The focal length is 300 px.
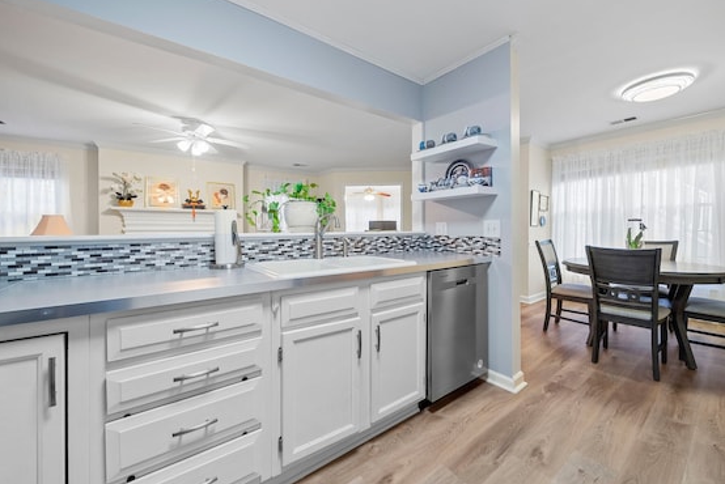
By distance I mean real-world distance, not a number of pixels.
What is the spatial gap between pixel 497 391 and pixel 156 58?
3558 mm

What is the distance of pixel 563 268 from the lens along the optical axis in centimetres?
466

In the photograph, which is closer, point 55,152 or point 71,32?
point 71,32

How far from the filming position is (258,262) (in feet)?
5.59

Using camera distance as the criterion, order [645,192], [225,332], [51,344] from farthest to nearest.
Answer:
[645,192]
[225,332]
[51,344]

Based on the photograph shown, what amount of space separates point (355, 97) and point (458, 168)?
0.92 meters

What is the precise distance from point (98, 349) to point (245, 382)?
1.48 feet

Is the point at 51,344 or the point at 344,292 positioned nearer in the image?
the point at 51,344

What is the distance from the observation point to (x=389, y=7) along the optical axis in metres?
1.76

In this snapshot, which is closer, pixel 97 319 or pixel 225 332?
pixel 97 319

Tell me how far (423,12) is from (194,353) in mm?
2121

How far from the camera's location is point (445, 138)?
2.19 metres

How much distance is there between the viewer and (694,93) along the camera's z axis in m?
2.90

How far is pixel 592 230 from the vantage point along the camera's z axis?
419 cm

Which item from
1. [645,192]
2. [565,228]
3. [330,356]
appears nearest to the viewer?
[330,356]

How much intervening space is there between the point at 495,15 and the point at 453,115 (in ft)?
2.16

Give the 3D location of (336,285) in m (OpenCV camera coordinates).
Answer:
(-0.11, 0.19, 1.35)

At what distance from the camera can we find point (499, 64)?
79.8 inches

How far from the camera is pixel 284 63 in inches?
73.1

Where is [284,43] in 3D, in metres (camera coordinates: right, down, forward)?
(-0.47, -1.21, 1.87)

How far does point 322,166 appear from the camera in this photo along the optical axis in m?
6.81

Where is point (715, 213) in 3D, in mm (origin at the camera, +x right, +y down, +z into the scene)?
(4035, -320, 3299)

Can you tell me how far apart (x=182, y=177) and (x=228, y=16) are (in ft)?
14.1
